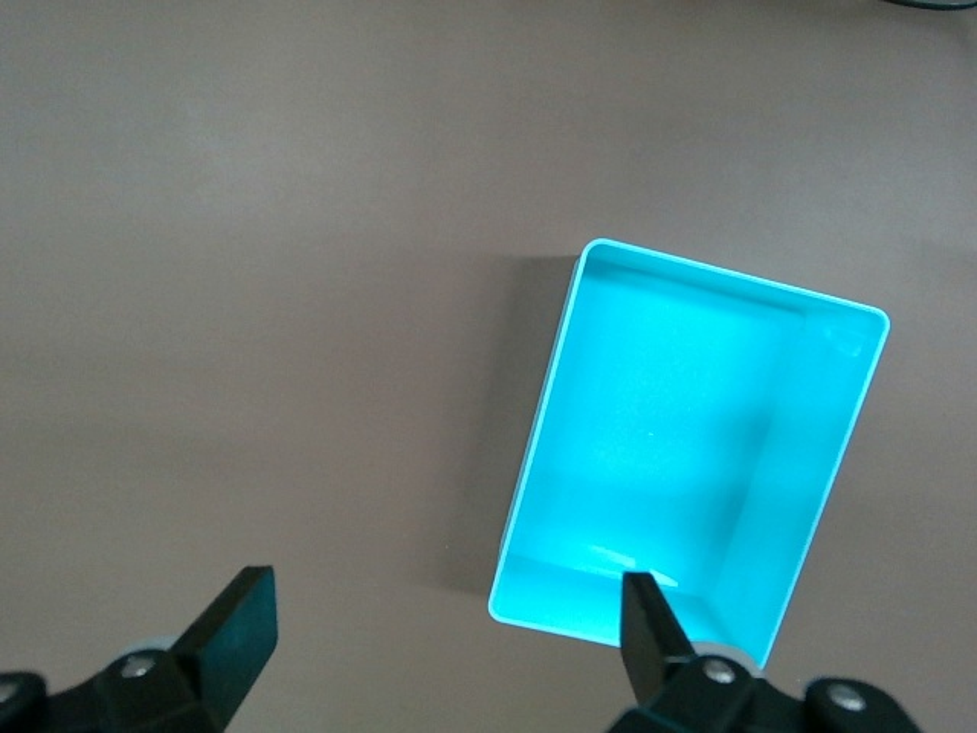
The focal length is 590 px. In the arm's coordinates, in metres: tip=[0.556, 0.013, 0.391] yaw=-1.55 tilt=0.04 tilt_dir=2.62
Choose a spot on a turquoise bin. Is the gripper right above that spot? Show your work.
Turquoise bin: pixel (704, 390)
Going straight down, the gripper lands at: (485, 369)
Offset right in the picture ~ 0.207 m
Offset up in the picture ~ -0.022 m
Picture right, in the arm's axes = (cos(yaw), sin(yaw)) = (cos(-1.55), sin(-1.55)) = (0.021, -1.000)
Picture up, in the arm's axes = (-sin(yaw), cos(yaw)) = (1.000, 0.021)
Move = offset right * picture right + offset up * picture up = 0.207 * (0.021, -1.000) + (-0.022) * (1.000, 0.021) = (-0.018, -0.207) m
Target = tip + move = (0.556, 0.013) + (-0.018, -0.207) = (0.538, -0.194) m
Distance to move = sqrt((-0.018)**2 + (-0.207)**2) = 0.208 m
Lined up (within 0.02 m)? 0.208 >= 0.02, so no
